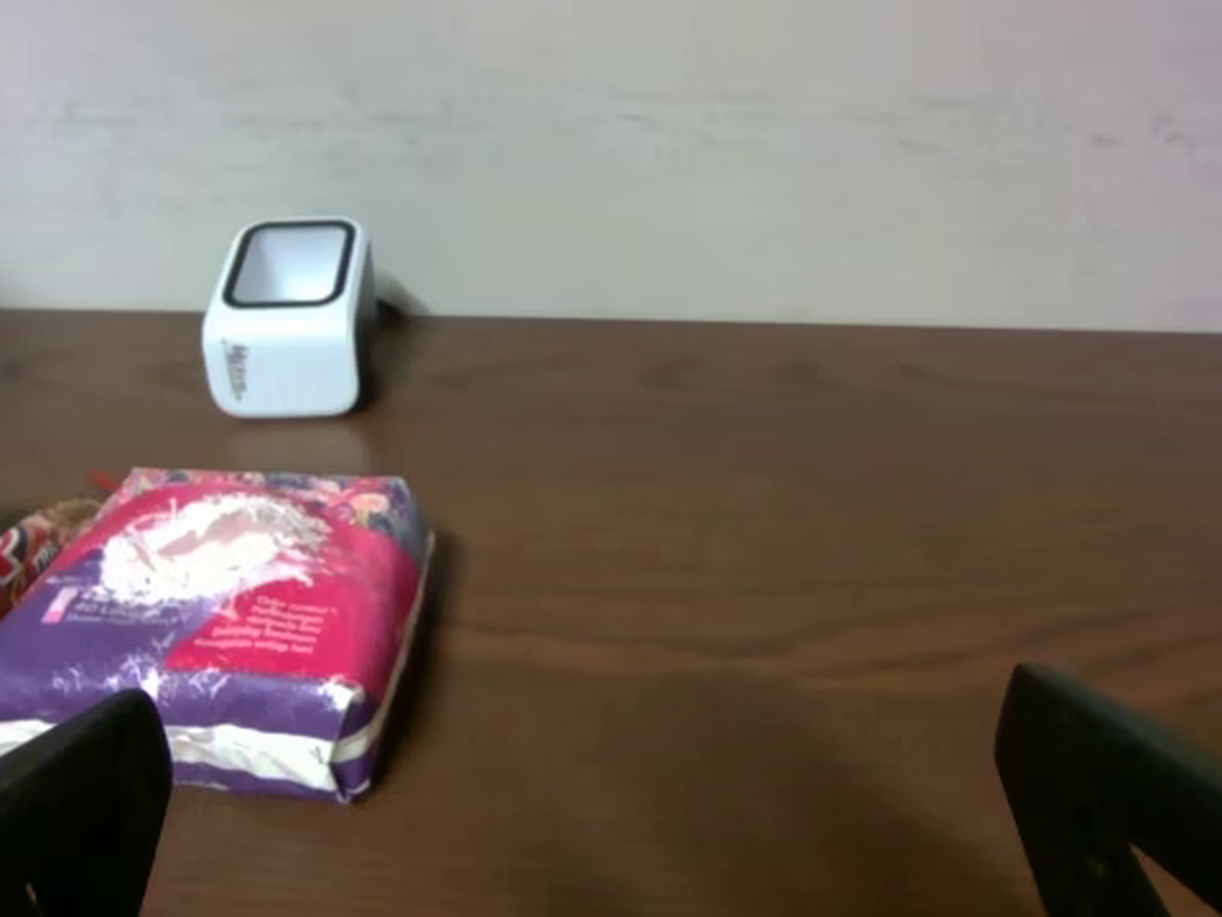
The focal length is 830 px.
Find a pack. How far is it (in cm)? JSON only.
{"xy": [215, 620], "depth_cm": 26.3}
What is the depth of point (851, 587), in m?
0.358
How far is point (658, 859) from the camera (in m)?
0.253
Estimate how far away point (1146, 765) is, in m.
0.071
